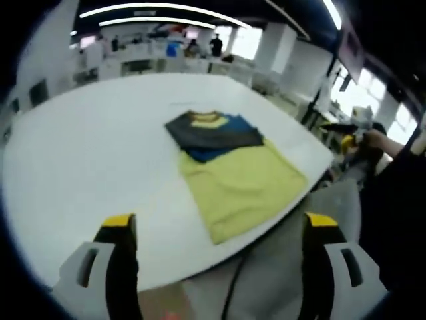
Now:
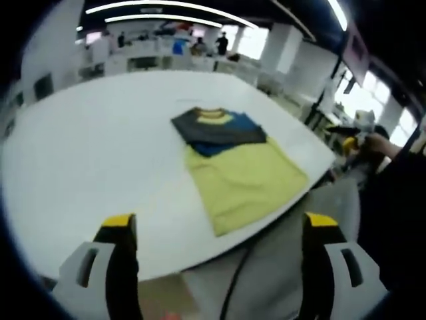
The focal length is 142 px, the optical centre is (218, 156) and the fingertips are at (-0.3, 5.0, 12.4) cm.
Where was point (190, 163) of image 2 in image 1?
[185, 169]
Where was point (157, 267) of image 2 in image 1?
[157, 274]
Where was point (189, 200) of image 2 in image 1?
[185, 207]
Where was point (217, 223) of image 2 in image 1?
[214, 232]
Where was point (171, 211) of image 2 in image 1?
[167, 218]
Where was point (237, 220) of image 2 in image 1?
[235, 227]
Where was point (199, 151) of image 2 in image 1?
[194, 157]
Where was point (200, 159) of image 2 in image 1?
[194, 165]
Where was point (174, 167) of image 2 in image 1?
[169, 173]
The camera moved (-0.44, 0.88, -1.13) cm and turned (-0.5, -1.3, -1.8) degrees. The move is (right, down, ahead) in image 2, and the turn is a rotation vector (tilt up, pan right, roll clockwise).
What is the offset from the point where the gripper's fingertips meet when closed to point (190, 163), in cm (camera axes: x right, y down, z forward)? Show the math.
Same point in image 1: (185, 169)
Lens distortion: small
Corrected for the turn = (185, 169) rotated by (0.5, 1.3, 1.8) degrees = (188, 167)
Shift in y = 167 − 163 = 4 px, too small to triangulate
Depth by eye ≈ 34.0 cm
Right of the camera = (x − centre x) × depth / focal length = (190 − 218) × 34.0 / 142 = -6.7 cm
Down from the camera = (y − centre y) × depth / focal length = (163 − 156) × 34.0 / 142 = 1.7 cm
Offset = (right, down, depth) − fingertips = (-6.7, 1.7, 34.0) − (-0.3, 5.0, 12.4) = (-6.4, -3.3, 21.6) cm
Between the fingers? no
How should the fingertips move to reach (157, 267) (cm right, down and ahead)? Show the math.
Same point in image 1: (157, 274)
Lens distortion: too large to triangulate
Depth by eye ≈ 16.6 cm
Right of the camera ≈ -10.2 cm
Down from the camera ≈ 18.5 cm
Offset = (right, down, depth) − fingertips = (-10.2, 18.5, 16.6) − (-0.3, 5.0, 12.4) = (-9.9, 13.5, 4.2) cm
Between the fingers? no
